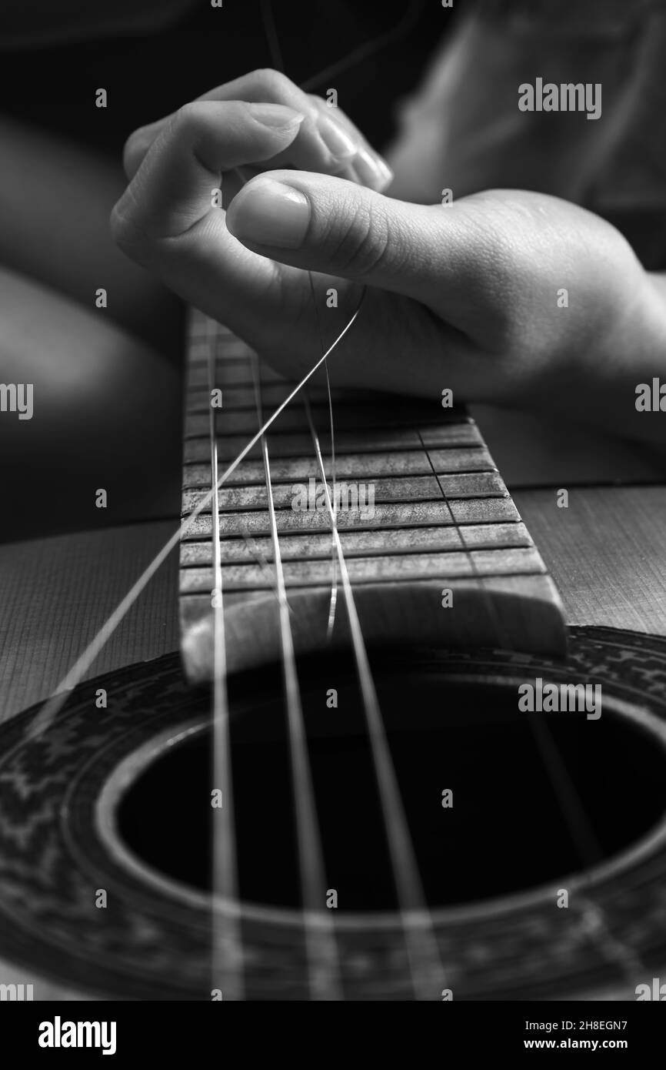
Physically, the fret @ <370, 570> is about 0.06m in length.
